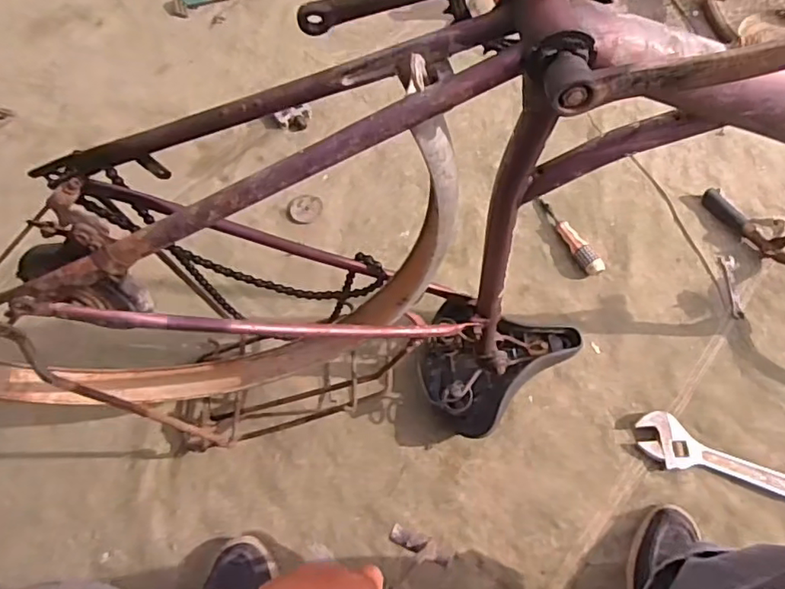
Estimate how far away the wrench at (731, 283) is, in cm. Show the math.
Edges: (725, 255), (741, 319)
True size across the line of sight: about 11.4 cm
Apparent size = sqrt((741 - 725)^2 + (319 - 255)^2) = 66 px
Focal length: about 580 px
Depth = focal length * true size / apparent size = 580 * 11.4 / 66 = 100.2 cm
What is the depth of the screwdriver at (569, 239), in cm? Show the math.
Edges: (538, 198), (598, 273)
True size across the line of sight: about 16.9 cm
Apparent size = sqrt((598 - 538)^2 + (273 - 198)^2) = 96 px
Depth = focal length * true size / apparent size = 580 * 16.9 / 96 = 102.1 cm
